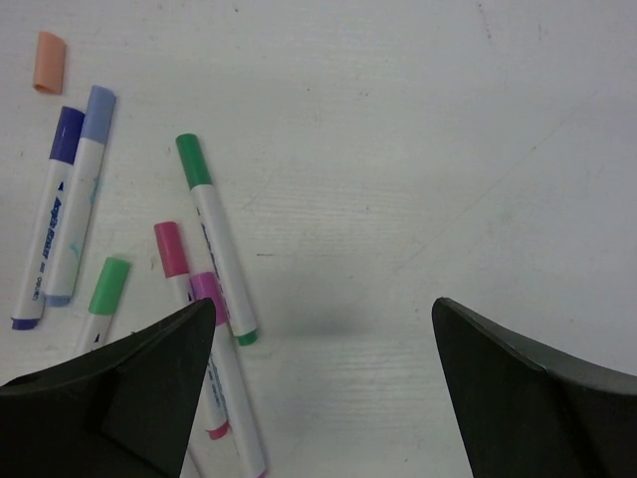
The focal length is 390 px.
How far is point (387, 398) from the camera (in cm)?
23.3
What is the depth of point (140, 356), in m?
0.088
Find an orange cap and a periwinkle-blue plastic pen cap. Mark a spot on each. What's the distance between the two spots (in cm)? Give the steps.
Orange cap: at (52, 47), depth ~ 21.3 cm
Periwinkle-blue plastic pen cap: at (101, 107), depth ~ 21.4 cm
Offset across the image ~ 4.2 cm
Depth offset = 21.4 - 21.3 = 0.1 cm
Straight-line distance = sqrt(offset across the image**2 + depth offset**2) = sqrt(4.2**2 + 0.1**2) = 4.2 cm
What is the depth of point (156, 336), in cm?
10.0
